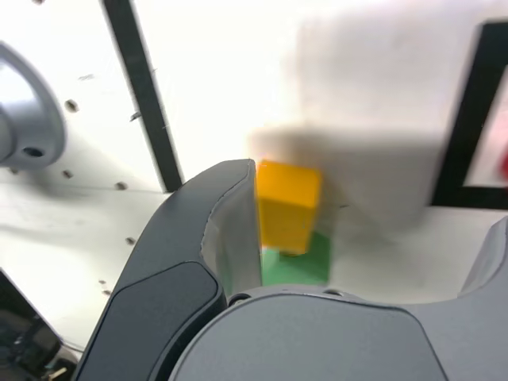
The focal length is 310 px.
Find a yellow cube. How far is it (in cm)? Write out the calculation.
Location: (288, 188)
Endpoints: (277, 247), (291, 165)
Span in the image = sqrt((291 - 277)**2 + (247 - 165)**2) = 83 px
Actual span ~ 5.3 cm
Depth = focal length * actual span / span in the image = 310 * 5.3 / 83 = 19.8 cm
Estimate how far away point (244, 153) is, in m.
0.208
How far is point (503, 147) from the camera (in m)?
0.167
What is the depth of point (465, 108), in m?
0.160
